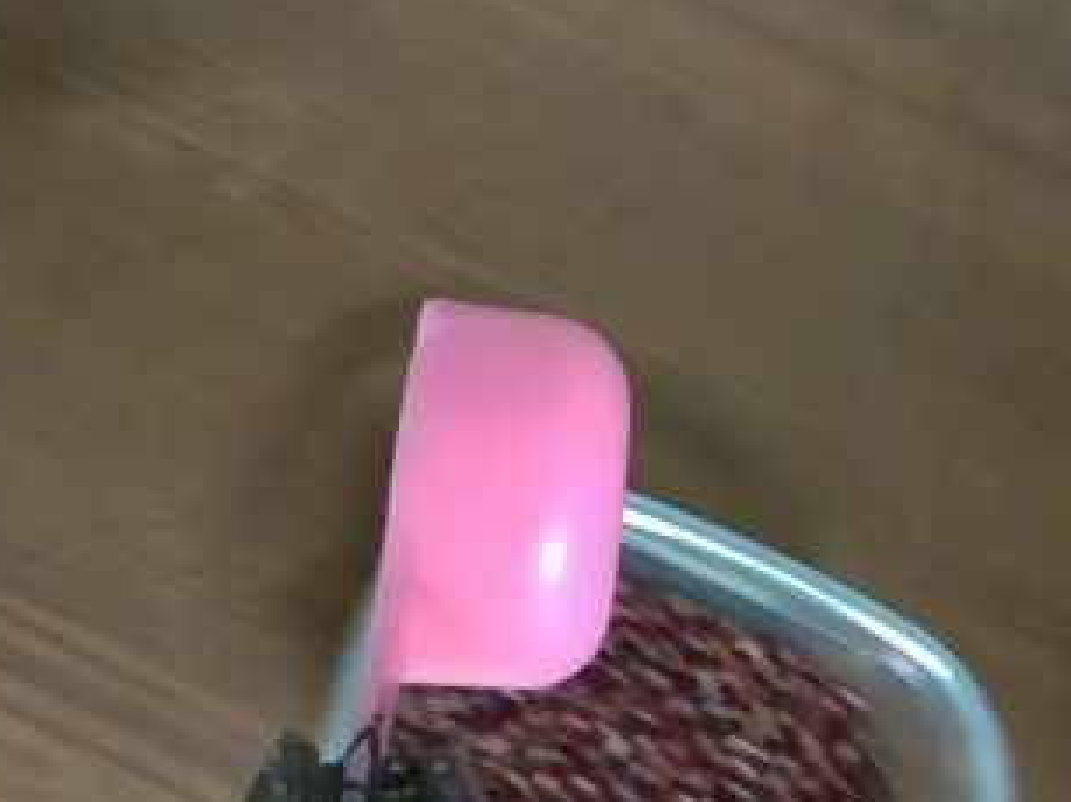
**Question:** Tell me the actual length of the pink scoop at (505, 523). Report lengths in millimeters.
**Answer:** 38 millimeters

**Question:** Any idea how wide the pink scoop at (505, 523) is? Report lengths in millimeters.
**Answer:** 23 millimeters

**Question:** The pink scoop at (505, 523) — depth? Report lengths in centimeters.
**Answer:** 10.9 centimeters

